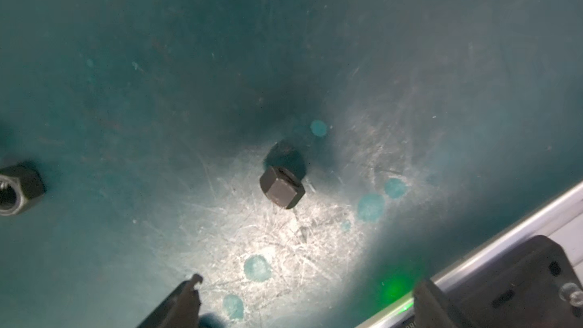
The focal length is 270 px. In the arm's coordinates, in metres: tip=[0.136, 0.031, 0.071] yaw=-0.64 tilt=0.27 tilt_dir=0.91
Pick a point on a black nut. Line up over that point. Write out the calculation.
Black nut: pixel (281, 184)
Going straight down, the gripper lands at: (301, 210)
Error right in the picture ~ -0.009 m
Error up in the picture ~ 0.022 m
Picture right, in the arm's axes = (cos(yaw), sin(yaw)) = (cos(-0.64), sin(-0.64)) = (0.802, -0.597)
Picture up, in the arm's axes = (-sin(yaw), cos(yaw)) = (0.597, 0.802)
Move = error right * picture right + error up * picture up = -0.009 * (0.802, -0.597) + 0.022 * (0.597, 0.802) = (0.006, 0.023) m
Goal = tip + move = (0.136, 0.031) + (0.006, 0.023) = (0.142, 0.054) m
Distance to move = sqrt(0.006**2 + 0.023**2) = 0.024 m
Lined up before moving (within 0.02 m)? 0.024 >= 0.02, so no
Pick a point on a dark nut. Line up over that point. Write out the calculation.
Dark nut: pixel (9, 191)
Going straight down, the gripper lands at: (301, 210)
Error right in the picture ~ -0.152 m
Error up in the picture ~ 0.015 m
Picture right, in the arm's axes = (cos(yaw), sin(yaw)) = (cos(-0.64), sin(-0.64)) = (0.802, -0.597)
Picture up, in the arm's axes = (-sin(yaw), cos(yaw)) = (0.597, 0.802)
Move = error right * picture right + error up * picture up = -0.152 * (0.802, -0.597) + 0.015 * (0.597, 0.802) = (-0.113, 0.103) m
Goal = tip + move = (0.136, 0.031) + (-0.113, 0.103) = (0.023, 0.134) m
Distance to move = sqrt((-0.113)**2 + 0.103**2) = 0.153 m
Lined up before moving (within 0.02 m)? 0.153 >= 0.02, so no
